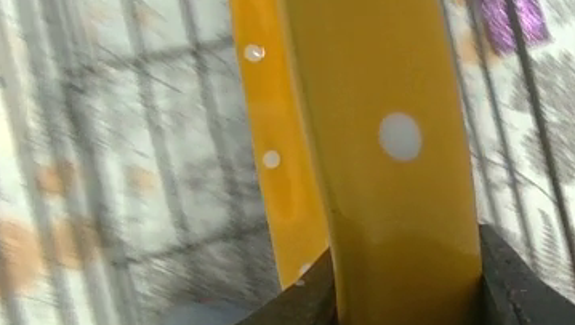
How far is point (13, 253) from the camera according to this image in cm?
42.7

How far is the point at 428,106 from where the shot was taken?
0.330ft

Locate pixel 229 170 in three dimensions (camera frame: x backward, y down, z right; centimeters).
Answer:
(-43.6, 0.5, -3.2)

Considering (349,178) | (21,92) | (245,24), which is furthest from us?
(21,92)

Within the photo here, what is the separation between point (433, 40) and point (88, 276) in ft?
1.191

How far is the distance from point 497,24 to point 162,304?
0.885 feet

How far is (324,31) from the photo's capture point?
97 millimetres

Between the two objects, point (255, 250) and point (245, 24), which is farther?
point (255, 250)

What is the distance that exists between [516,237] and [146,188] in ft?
0.774

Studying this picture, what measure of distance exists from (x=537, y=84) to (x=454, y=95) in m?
0.380

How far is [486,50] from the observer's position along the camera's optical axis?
44.8 cm

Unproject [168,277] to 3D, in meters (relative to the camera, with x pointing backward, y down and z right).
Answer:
(-0.432, 0.068, -0.067)

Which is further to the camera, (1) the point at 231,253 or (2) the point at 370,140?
(1) the point at 231,253

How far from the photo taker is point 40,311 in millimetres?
427

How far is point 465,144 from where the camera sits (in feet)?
0.340

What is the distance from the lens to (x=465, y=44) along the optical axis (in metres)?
0.448

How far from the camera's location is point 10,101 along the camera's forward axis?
428 mm

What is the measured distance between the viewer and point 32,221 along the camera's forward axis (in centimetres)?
42.8

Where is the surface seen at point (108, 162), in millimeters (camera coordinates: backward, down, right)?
(-431, 0, -101)

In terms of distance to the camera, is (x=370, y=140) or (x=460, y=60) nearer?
(x=370, y=140)

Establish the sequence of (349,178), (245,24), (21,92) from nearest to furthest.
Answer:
(349,178), (245,24), (21,92)

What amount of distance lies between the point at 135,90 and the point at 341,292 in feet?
1.164

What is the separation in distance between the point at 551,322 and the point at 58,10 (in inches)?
15.73
